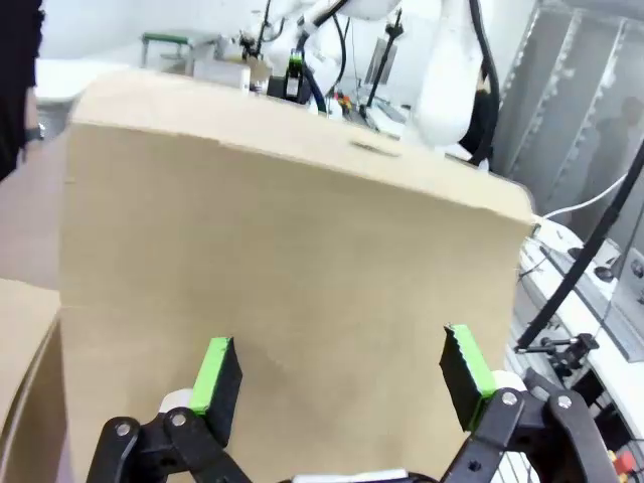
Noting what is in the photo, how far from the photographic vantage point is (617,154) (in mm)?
1839

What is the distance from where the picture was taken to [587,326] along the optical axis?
64.8cm

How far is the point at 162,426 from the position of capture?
0.279 feet

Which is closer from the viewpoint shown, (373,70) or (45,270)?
(45,270)

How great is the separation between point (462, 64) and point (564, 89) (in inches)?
100.88

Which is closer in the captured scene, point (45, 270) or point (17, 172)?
point (45, 270)

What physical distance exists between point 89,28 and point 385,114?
234.3 cm

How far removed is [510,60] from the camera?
2.85 m

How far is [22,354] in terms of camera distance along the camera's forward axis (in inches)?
6.33

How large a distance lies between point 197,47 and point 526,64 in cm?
282.1

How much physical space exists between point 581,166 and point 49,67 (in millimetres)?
3199

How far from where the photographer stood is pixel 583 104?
2112 mm

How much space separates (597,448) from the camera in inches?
2.41

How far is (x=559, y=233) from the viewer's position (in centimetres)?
106.5

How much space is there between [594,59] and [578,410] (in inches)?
121.72

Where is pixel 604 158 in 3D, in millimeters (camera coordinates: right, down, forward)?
(1977, -619, 1958)

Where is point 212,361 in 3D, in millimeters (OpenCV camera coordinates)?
(-36, 38, 114)

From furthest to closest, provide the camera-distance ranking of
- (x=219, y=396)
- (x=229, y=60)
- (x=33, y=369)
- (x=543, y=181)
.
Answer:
(x=543, y=181) > (x=229, y=60) > (x=33, y=369) > (x=219, y=396)

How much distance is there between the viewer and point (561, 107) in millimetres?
2331

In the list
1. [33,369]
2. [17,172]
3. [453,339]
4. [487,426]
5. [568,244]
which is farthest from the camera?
[568,244]

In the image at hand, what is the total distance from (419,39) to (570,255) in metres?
2.70

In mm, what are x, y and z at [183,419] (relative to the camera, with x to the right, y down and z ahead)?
(-37, 46, 86)

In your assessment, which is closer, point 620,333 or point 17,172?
point 17,172
